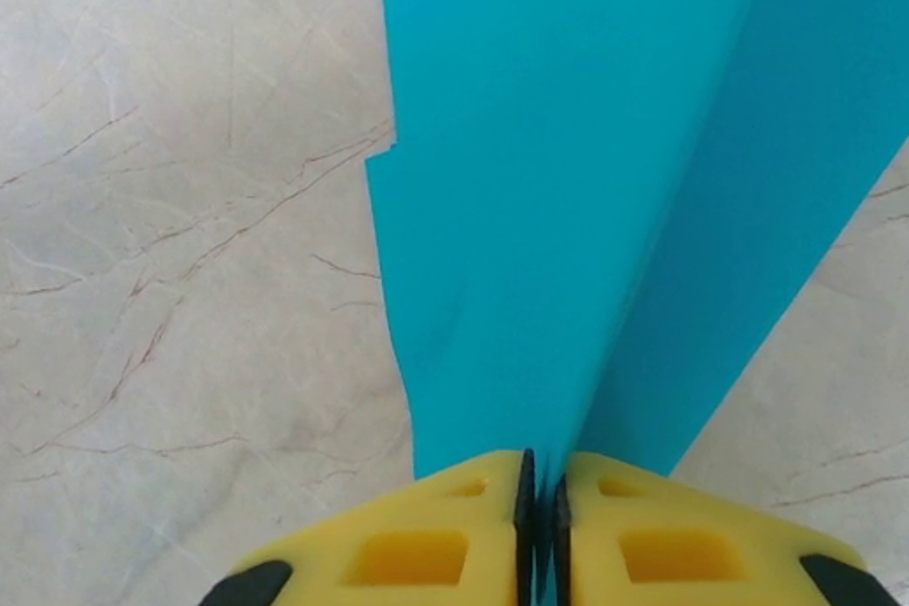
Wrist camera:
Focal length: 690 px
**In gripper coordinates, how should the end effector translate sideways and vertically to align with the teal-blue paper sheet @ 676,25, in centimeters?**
Right: 2.3 cm, up: 5.3 cm.

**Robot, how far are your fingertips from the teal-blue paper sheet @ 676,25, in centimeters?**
7.5 cm.

